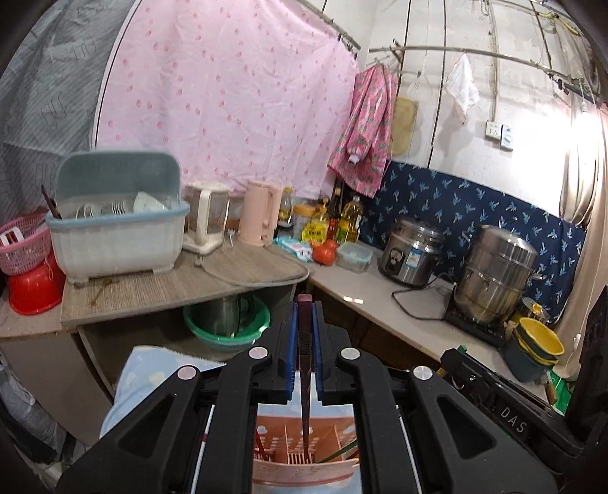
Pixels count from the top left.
Estimate the distance from the camera to the counter at (182,288).
A) 11.1 centimeters
B) 117.2 centimeters
C) 24.3 centimeters
D) 53.4 centimeters
Answer: D
Tell me how far into the scene the spot at (171,94) sits, measured from the camera.
A) 11.9 centimeters
B) 5.6 centimeters
C) 25.4 centimeters
D) 54.3 centimeters
Answer: D
What distance is the spot at (324,75) from the camera at?
A) 164.9 centimeters
B) 282.2 centimeters
C) 56.3 centimeters
D) 96.3 centimeters
Answer: D
What's the straight distance from the spot at (245,295) over to the counter at (182,288)?
A) 20.5 centimeters
B) 8.5 centimeters
C) 31.8 centimeters
D) 13.2 centimeters
Answer: C
Camera-to-spot at (300,219) range?
A) 107.7 centimeters
B) 180.5 centimeters
C) 64.2 centimeters
Answer: A
